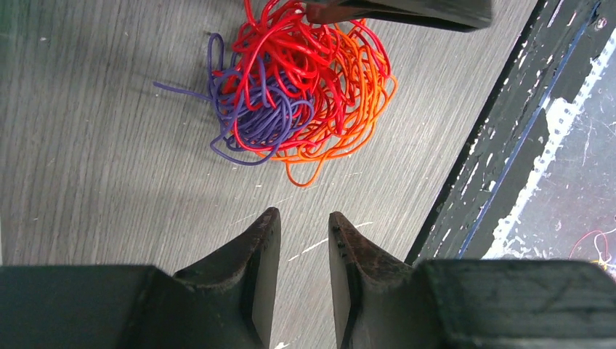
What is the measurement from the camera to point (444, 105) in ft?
0.857

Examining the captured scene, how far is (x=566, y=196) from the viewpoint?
0.389 meters

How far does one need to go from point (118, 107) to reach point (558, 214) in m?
0.490

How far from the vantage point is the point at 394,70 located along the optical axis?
22.9 cm

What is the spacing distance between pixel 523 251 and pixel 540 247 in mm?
36

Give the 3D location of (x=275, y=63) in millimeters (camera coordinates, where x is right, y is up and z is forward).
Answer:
(-16, 55, 154)

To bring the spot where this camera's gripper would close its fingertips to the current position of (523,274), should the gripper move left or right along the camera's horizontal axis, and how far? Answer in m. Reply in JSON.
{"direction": "right", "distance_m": 0.026}

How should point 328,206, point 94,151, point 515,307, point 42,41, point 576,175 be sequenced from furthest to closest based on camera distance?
1. point 576,175
2. point 328,206
3. point 94,151
4. point 42,41
5. point 515,307

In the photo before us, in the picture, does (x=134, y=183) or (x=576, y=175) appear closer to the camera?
(x=134, y=183)

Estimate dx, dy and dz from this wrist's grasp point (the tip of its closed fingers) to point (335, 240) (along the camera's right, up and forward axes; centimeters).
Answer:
(1.2, -0.3, -4.7)

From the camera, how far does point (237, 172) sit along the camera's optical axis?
21.1cm

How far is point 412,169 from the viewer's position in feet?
0.899

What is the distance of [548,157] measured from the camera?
13.56 inches

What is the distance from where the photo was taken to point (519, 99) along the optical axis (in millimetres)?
294

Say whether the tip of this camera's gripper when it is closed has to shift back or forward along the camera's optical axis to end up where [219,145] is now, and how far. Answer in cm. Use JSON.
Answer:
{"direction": "forward", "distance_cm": 5.0}

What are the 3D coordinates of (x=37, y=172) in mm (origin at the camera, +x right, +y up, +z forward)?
(-145, 2, 167)

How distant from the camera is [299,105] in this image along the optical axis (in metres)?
0.162

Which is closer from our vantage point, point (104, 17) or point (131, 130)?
point (104, 17)

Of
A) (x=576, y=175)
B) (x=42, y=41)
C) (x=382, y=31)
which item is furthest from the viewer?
(x=576, y=175)

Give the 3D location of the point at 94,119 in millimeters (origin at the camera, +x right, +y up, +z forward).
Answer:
(-115, 31, 168)

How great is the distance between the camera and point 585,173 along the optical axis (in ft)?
1.269

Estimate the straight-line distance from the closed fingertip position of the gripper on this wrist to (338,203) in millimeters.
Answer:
109

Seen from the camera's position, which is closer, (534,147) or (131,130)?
(131,130)

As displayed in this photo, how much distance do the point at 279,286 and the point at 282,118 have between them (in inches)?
6.31

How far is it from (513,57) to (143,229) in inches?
12.82

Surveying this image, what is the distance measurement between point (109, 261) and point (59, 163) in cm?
6.9

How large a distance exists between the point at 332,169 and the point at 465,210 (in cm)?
17.1
